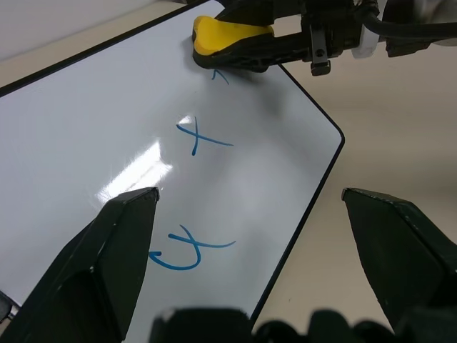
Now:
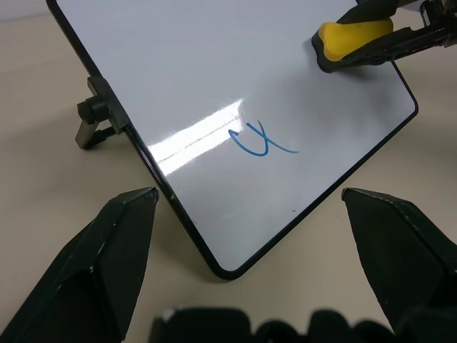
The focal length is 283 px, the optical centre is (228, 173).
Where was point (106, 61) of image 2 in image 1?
out of view
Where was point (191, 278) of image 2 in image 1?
out of view
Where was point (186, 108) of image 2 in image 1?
hidden
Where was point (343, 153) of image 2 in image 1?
[284, 223]
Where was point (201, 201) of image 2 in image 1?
out of view
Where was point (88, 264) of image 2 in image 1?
on the gripper
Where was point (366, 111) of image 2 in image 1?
[298, 165]
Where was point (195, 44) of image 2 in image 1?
[92, 168]
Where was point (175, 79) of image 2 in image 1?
[76, 223]
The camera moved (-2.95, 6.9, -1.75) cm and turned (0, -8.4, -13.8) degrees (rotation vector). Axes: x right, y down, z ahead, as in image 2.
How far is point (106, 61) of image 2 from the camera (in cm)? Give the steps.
Same point in image 1: out of view, so can't triangulate
Depth ≈ 16.1 cm
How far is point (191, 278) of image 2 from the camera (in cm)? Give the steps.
Same point in image 1: out of view, so can't triangulate
Depth ≈ 16.6 cm
